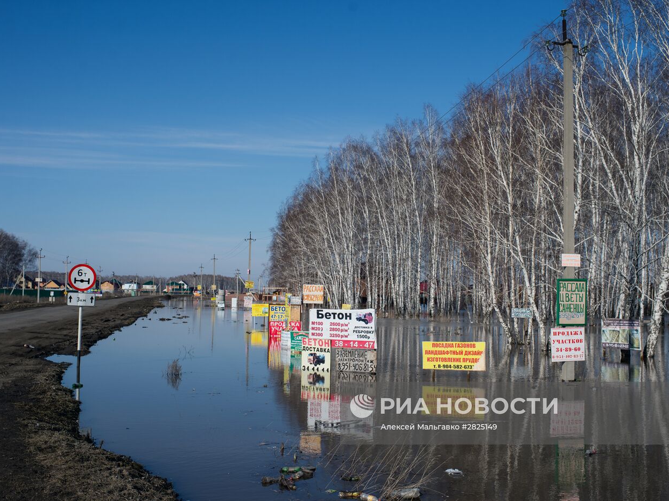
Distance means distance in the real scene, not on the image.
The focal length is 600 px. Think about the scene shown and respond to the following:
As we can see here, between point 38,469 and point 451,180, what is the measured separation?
27.2m

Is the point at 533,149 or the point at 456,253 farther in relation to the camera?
the point at 456,253

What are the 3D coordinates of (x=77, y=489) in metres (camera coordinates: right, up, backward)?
(-2.82, -2.63, -6.66)

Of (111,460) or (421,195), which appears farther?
(421,195)

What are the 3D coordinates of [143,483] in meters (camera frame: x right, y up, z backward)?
(-2.22, -2.72, -7.08)

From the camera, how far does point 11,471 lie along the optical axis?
23.8ft

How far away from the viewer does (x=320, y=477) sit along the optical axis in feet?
25.3

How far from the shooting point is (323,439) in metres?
9.70

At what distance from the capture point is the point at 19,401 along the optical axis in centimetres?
1171

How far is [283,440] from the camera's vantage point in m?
9.74

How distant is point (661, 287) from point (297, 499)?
1786cm

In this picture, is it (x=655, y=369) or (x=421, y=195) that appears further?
(x=421, y=195)

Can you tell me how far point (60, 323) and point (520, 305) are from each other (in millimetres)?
32073

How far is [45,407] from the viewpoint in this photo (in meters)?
11.3

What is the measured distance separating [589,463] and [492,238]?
24741mm

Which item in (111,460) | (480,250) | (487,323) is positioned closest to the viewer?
(111,460)

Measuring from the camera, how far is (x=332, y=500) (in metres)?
6.89

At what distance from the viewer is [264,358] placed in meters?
21.1

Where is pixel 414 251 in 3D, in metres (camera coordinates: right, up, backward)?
(7.42, -0.07, -55.84)

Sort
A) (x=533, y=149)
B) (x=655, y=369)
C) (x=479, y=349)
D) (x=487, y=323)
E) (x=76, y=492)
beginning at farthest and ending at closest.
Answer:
(x=487, y=323) > (x=533, y=149) > (x=655, y=369) > (x=479, y=349) > (x=76, y=492)

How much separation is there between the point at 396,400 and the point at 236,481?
19.7 ft

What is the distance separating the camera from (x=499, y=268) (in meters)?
42.0

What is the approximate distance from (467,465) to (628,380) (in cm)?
1009
